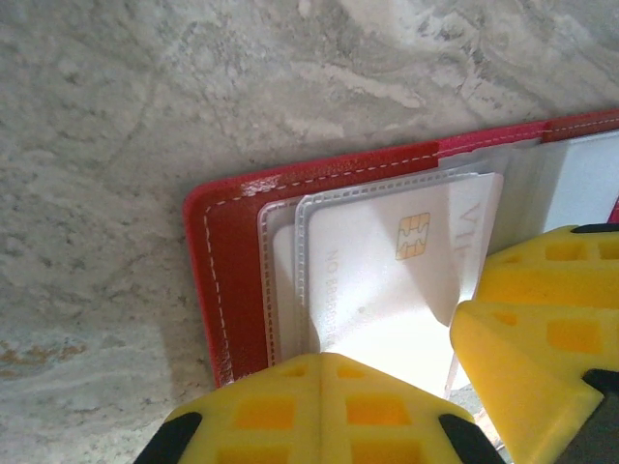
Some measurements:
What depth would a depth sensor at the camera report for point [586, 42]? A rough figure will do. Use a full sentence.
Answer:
The camera is separated from point [586, 42] by 105 mm.
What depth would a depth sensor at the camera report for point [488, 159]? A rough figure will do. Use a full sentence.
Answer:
The camera is separated from point [488, 159] by 100 mm.
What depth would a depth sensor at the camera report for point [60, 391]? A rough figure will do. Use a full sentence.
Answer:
The camera is separated from point [60, 391] by 72 mm.
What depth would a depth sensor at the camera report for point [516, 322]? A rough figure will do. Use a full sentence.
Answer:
The camera is separated from point [516, 322] by 90 mm.
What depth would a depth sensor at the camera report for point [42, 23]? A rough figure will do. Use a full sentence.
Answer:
The camera is separated from point [42, 23] by 48 mm.
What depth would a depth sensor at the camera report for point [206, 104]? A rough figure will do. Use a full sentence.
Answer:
The camera is separated from point [206, 104] by 63 mm.
